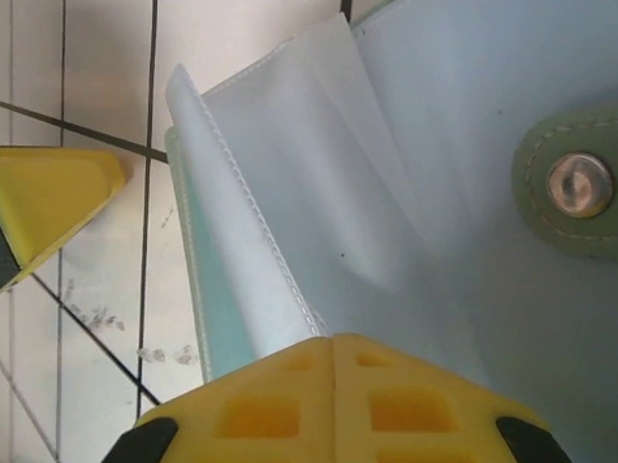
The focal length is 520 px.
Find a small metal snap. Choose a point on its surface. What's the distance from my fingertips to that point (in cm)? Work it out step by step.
Where the fingertips would meet: at (334, 364), depth ≈ 9.3 cm
Small metal snap: at (579, 182), depth ≈ 8.2 cm
Ahead = object depth - fingertip depth = 8.2 - 9.3 = -1.1 cm
Right of the fingertips ≈ 3.9 cm
Down from the fingertips ≈ -3.3 cm
Distance = √(ahead² + right² + down²) = √((-1.1)² + 3.9² + (-3.3)²) = 5.2 cm
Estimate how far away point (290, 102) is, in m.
0.117
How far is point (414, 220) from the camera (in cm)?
10.8
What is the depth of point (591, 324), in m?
0.087
